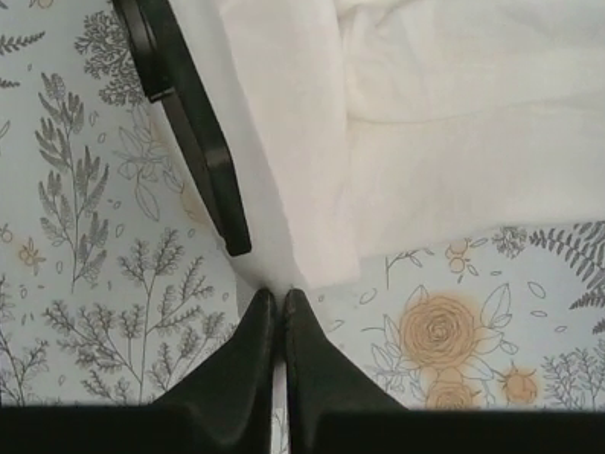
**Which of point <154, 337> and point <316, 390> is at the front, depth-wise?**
point <316, 390>

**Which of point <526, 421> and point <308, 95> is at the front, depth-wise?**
point <526, 421>

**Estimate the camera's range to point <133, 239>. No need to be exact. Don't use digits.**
thirty-one centimetres

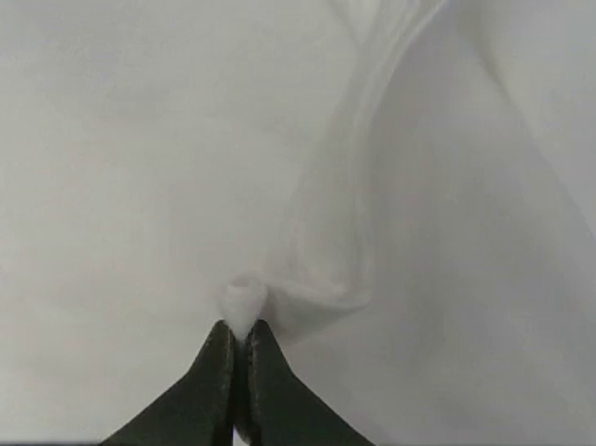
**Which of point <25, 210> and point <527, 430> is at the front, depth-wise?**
point <527, 430>

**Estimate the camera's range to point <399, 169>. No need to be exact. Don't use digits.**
twenty-one centimetres

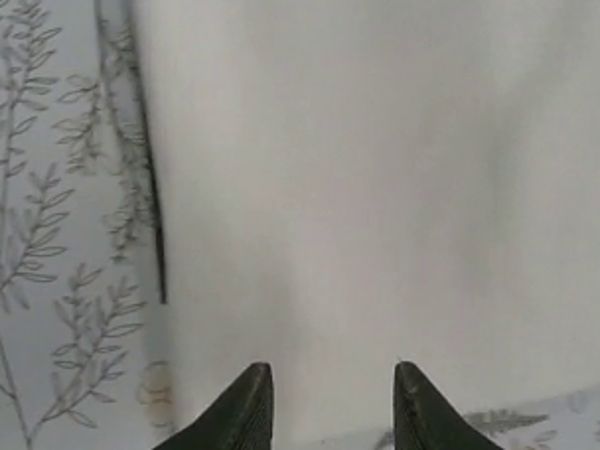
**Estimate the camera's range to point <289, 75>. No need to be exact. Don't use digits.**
twenty-three centimetres

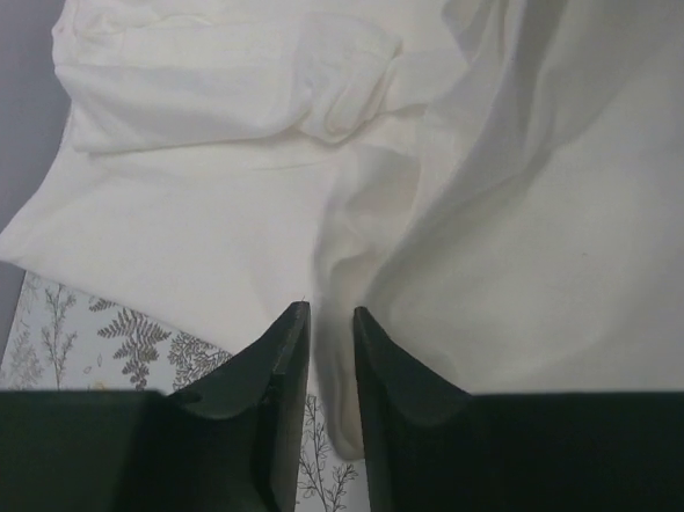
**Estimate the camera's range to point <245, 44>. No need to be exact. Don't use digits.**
twenty-four centimetres

